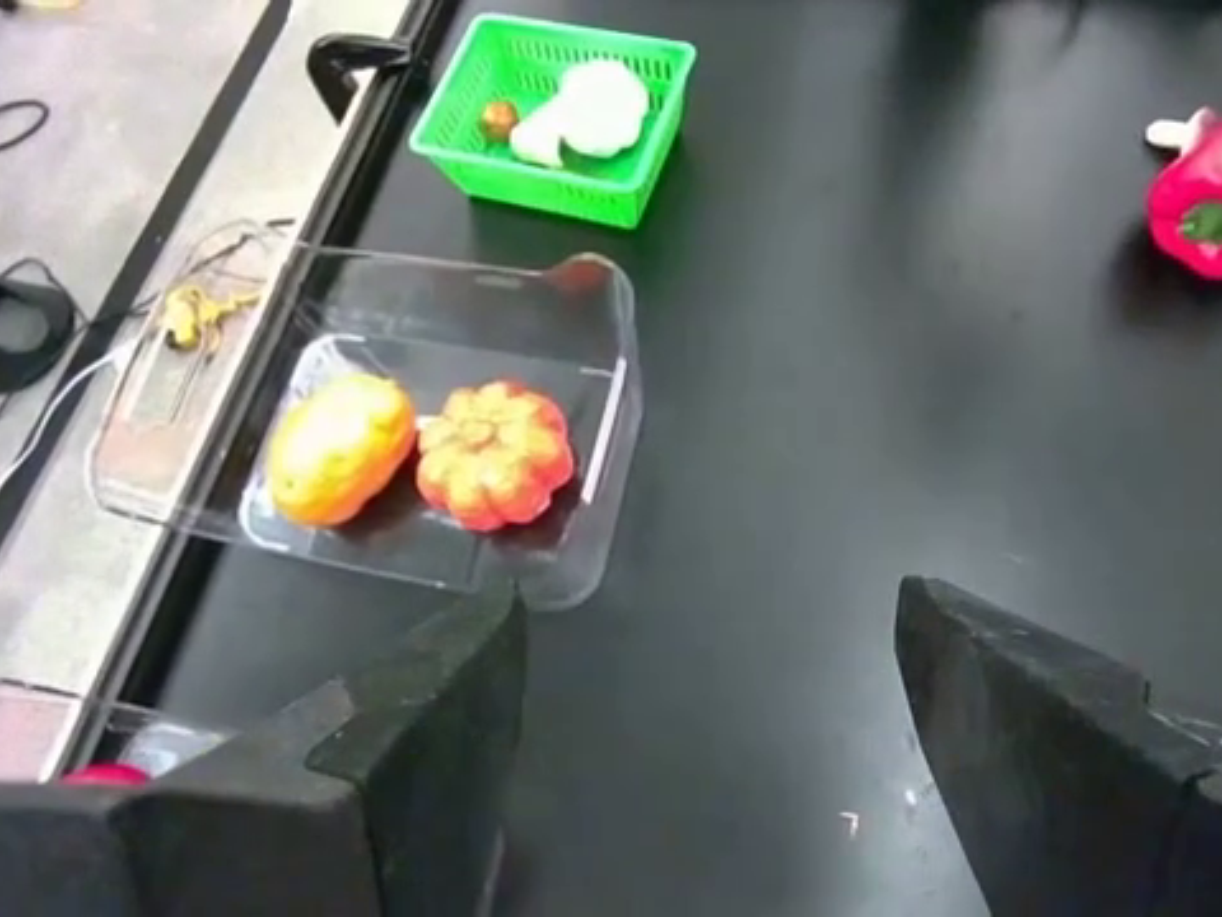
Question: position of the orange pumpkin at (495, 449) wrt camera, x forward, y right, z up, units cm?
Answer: [42.0, -7.4, 0.9]

